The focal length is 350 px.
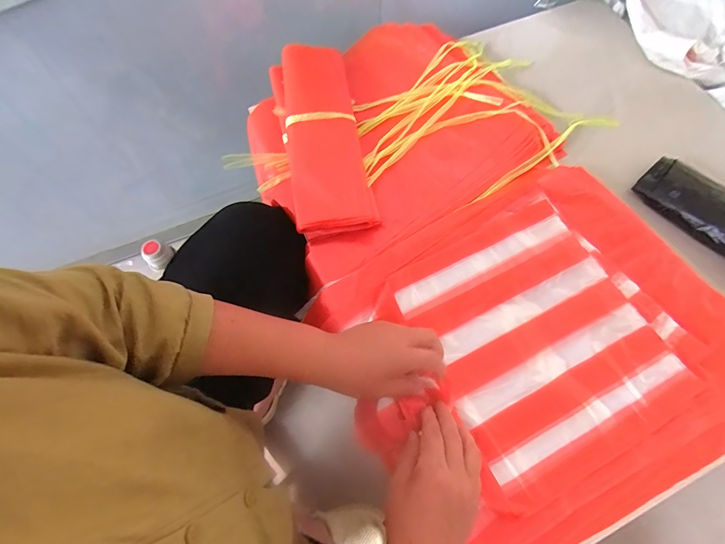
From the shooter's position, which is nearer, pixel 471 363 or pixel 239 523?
pixel 239 523

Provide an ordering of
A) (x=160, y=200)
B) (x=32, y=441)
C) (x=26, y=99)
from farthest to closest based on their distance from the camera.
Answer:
(x=160, y=200) → (x=26, y=99) → (x=32, y=441)

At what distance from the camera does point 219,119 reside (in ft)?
3.03

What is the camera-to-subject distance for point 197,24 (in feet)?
2.12

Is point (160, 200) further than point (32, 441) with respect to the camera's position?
Yes

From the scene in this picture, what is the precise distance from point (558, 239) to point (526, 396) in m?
0.22

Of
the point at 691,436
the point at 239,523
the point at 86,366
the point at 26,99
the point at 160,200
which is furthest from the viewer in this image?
the point at 160,200

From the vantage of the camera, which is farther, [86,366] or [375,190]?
[375,190]

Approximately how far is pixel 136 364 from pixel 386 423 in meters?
0.27

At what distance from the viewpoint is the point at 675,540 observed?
73.8 centimetres

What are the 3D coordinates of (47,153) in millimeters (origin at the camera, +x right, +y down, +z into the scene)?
(-888, -332, 973)

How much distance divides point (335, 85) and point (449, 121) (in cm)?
20.7

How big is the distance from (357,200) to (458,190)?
166 mm

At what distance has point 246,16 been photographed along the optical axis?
638 mm

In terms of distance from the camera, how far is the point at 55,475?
0.19 metres

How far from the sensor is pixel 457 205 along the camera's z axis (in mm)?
546

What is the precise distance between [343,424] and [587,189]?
0.72 metres

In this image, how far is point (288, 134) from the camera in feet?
1.85

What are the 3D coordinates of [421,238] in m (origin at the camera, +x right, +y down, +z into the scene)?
(0.086, -0.048, 0.503)

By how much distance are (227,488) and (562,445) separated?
14.17 inches

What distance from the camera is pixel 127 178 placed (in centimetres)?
108.1

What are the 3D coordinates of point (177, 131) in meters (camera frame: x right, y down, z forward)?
(-0.525, -0.398, 0.981)

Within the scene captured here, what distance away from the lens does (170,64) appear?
29.70 inches
